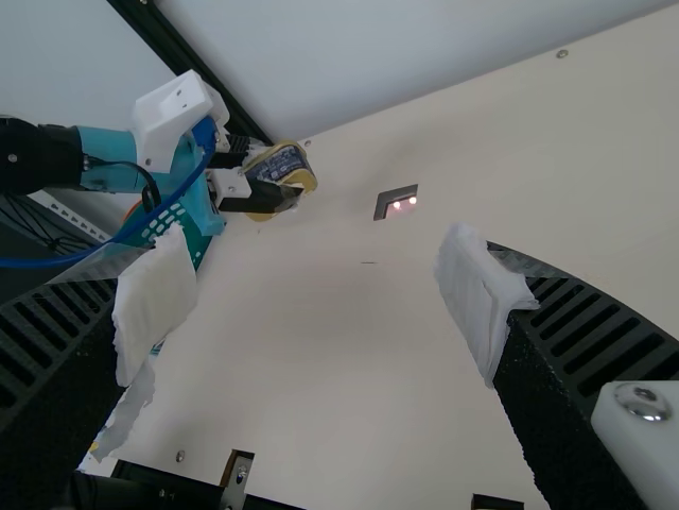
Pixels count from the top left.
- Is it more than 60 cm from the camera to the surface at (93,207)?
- Yes.
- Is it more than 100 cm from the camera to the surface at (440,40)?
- No.
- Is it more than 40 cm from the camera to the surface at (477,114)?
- Yes.
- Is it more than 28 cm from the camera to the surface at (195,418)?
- Yes.
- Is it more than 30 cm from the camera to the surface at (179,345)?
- Yes.
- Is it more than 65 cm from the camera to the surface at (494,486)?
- No.
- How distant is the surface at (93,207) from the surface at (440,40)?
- I get 119 cm.
